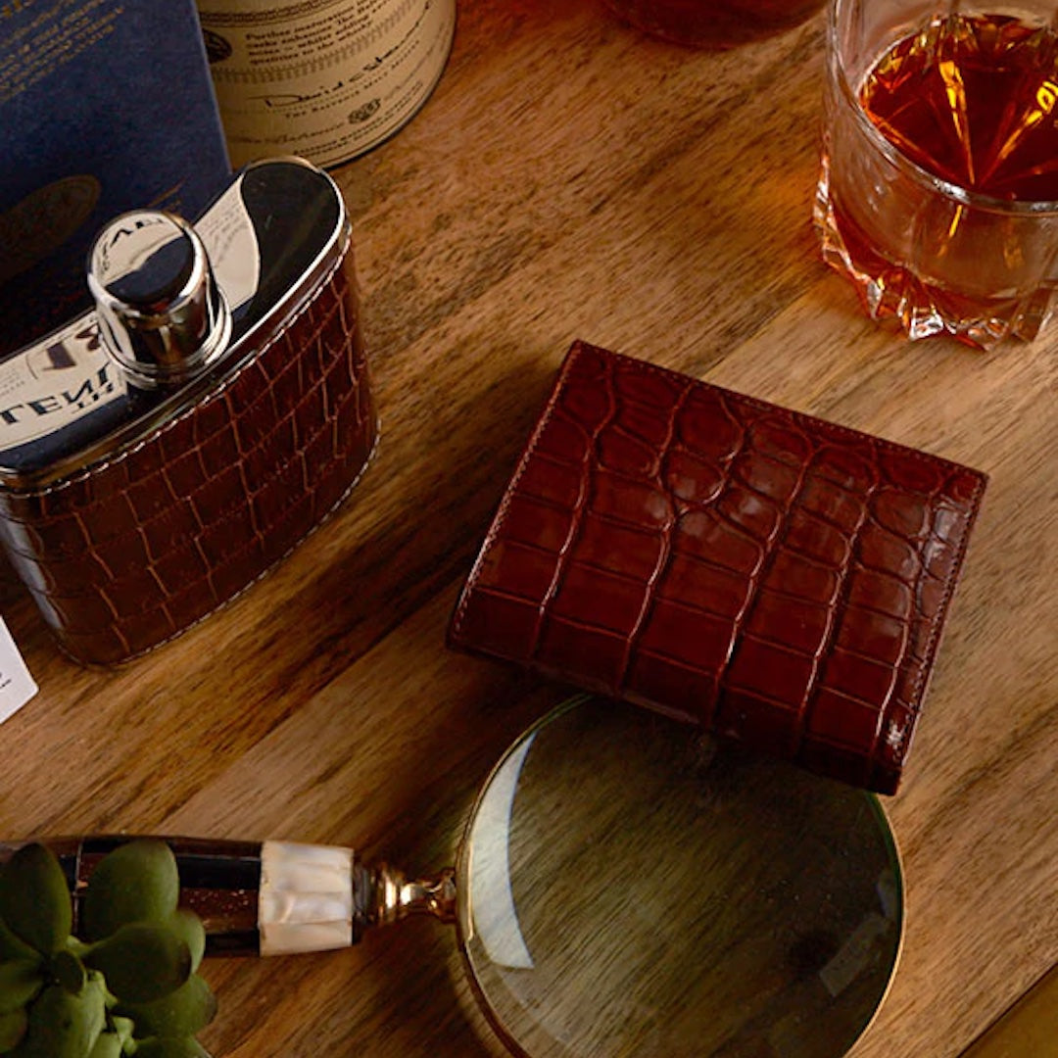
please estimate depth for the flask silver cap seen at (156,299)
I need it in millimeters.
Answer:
Approx. 585 mm.
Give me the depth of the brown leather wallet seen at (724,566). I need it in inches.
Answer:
Approx. 25.6 in.
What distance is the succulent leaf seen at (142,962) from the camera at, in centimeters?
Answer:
Approx. 54.0 cm.
